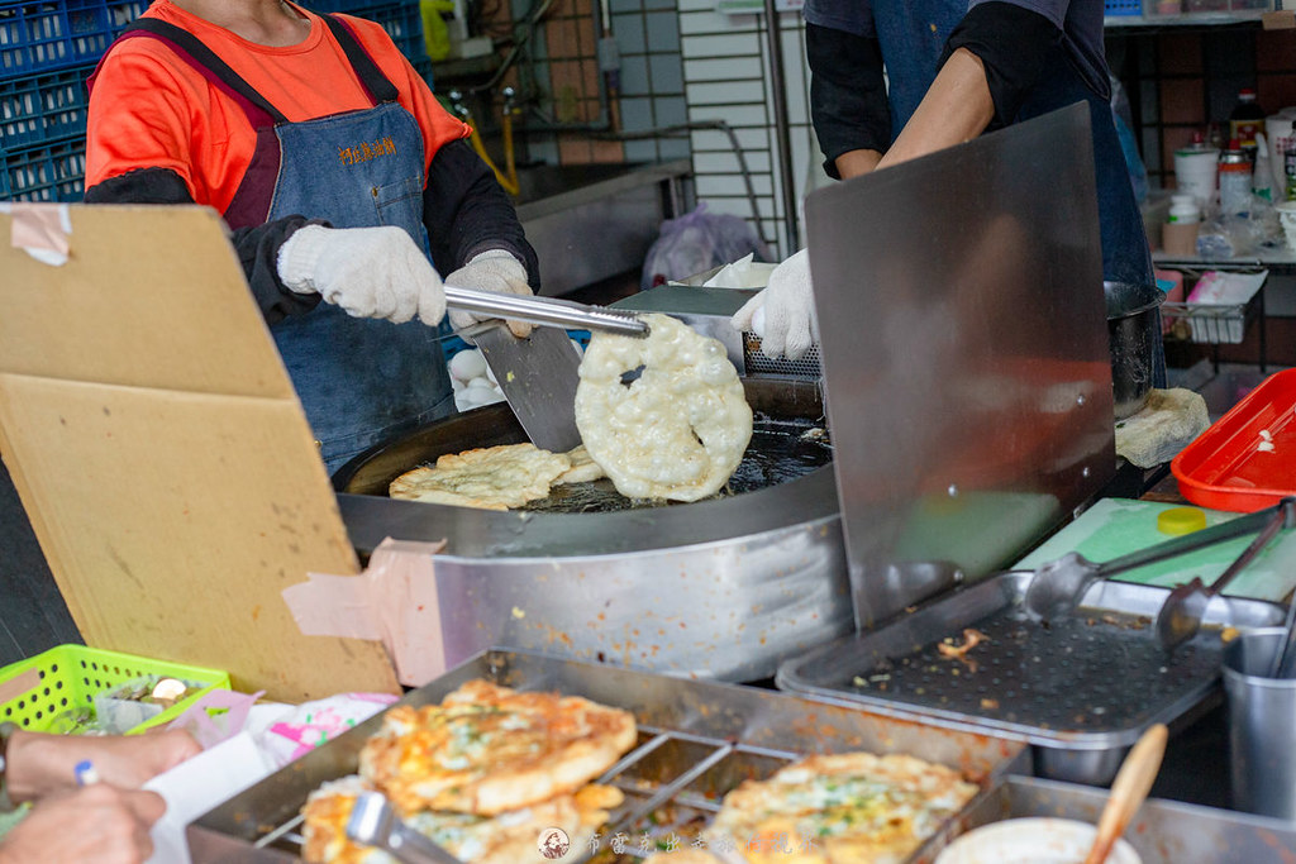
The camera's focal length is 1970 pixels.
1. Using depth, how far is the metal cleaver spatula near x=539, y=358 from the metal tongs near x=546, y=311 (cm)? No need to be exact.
About 23 centimeters, straight-line.
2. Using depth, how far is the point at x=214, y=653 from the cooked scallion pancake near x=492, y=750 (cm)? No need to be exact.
About 40 centimeters, straight-line.
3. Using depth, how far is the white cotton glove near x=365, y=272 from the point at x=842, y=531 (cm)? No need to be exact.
About 52 centimeters, straight-line.
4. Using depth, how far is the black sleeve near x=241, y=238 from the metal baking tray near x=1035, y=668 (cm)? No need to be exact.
About 89 centimeters, straight-line.
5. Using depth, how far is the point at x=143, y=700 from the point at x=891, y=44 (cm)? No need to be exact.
About 143 centimeters, straight-line.
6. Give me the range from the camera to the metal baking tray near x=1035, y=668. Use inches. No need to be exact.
Around 66 inches.
